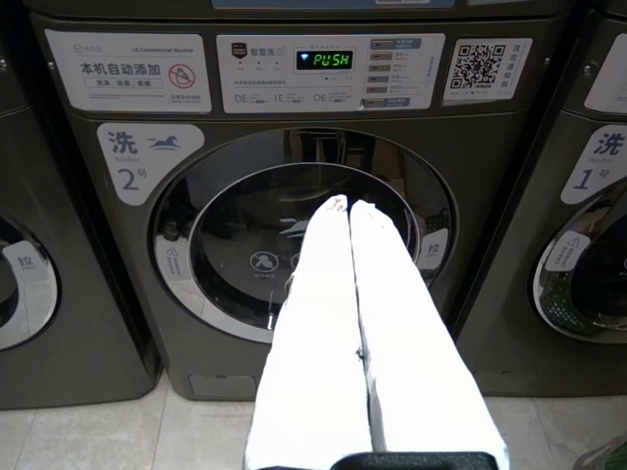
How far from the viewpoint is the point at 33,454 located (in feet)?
3.782

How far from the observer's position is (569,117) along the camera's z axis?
697mm

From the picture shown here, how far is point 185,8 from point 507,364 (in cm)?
105.0

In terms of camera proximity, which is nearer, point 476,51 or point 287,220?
point 476,51

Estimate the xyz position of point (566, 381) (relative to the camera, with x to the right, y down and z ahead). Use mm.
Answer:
(647, 376, 1226)

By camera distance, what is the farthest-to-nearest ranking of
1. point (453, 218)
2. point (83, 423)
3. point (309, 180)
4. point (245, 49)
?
point (83, 423)
point (453, 218)
point (309, 180)
point (245, 49)

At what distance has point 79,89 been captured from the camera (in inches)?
23.99

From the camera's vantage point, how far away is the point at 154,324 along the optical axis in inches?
39.70

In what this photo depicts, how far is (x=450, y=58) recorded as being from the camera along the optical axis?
61.5 cm

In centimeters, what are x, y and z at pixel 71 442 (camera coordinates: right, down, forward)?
(-61.1, 52.3, 117.4)

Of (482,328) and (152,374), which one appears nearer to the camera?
(482,328)

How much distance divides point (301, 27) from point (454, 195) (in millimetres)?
383

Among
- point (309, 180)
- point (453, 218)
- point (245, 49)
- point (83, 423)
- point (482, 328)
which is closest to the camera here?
point (245, 49)

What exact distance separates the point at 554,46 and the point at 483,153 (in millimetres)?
169

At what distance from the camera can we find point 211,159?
0.698 metres

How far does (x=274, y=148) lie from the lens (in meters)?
0.694

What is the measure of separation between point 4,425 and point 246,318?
0.766 m

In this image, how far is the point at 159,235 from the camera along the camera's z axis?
802 millimetres

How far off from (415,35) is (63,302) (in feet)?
2.626

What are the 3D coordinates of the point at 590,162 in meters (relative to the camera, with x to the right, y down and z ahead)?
(0.417, -0.110, 0.732)

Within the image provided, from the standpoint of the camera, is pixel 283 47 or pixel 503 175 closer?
pixel 283 47

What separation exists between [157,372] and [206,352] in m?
0.314

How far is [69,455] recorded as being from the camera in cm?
115.2
